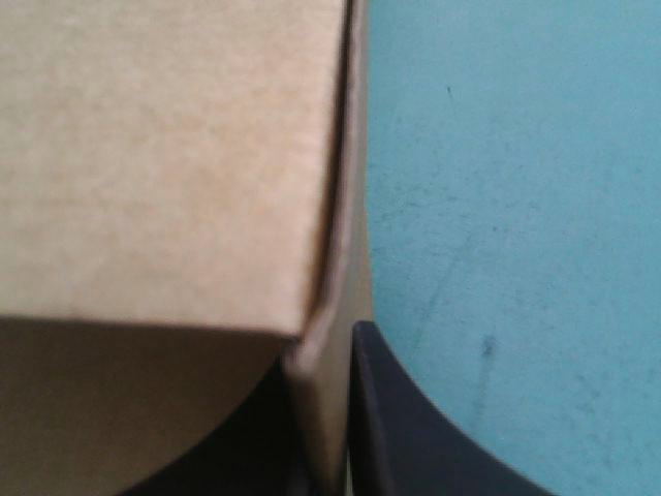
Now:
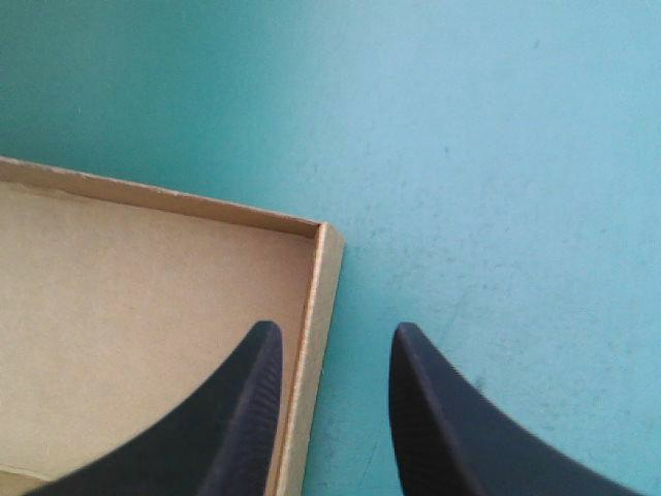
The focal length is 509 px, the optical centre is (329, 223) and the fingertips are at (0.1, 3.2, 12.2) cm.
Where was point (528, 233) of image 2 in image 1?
[546, 171]
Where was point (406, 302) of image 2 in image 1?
[397, 243]
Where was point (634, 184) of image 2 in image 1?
out of view
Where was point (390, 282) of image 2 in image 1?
[379, 221]
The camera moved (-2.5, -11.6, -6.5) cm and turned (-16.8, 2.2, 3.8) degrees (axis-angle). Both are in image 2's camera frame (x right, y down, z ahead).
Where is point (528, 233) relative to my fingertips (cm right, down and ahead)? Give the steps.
In image 1: (546, 171)
Lens distortion: small
Without the rotation = (546, 171) rotated by (16.8, -2.2, -3.8) degrees = (530, -2)
Parallax in y = -2 - 233 = -235 px
Pixels from centre = -2 - 223 = -225 px
Depth = (focal length · move down - pixels from centre · move ahead) / parallax = (509 · (-11.6) - (-225) · (-6.5)) / (-235) = (-5904.4 - 1462.5) / (-235) = -7366.9 / (-235) = 31.3 cm
Right of the camera = (x - centre x) · depth / focal length = (528 - 329) · 31.3 / 509 = 12.2 cm
Down from the camera = (y - centre y) · depth / focal length = (233 - 223) · 31.3 / 509 = 0.6 cm
From the fingertips = (right, down, depth) - fingertips = (12.2, 0.6, 31.3) - (0.1, 3.2, 12.2) = (12.1, -2.6, 19.1) cm
Between the fingers? no
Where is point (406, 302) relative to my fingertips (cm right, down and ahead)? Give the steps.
In image 1: (397, 243)
Lens distortion: small
Without the rotation = (397, 243) rotated by (16.8, -2.2, -3.8) degrees = (375, 87)
Parallax in y = 87 - 302 = -215 px
Pixels from centre = 87 - 223 = -136 px
Depth = (focal length · move down - pixels from centre · move ahead) / parallax = (509 · (-11.6) - (-136) · (-6.5)) / (-215) = (-5904.4 - 884) / (-215) = -6788.4 / (-215) = 31.6 cm
Right of the camera = (x - centre x) · depth / focal length = (406 - 329) · 31.6 / 509 = 4.8 cm
Down from the camera = (y - centre y) · depth / focal length = (302 - 223) · 31.6 / 509 = 4.9 cm
From the fingertips = (right, down, depth) - fingertips = (4.8, 4.9, 31.6) - (0.1, 3.2, 12.2) = (4.7, 1.7, 19.4) cm
Between the fingers? no
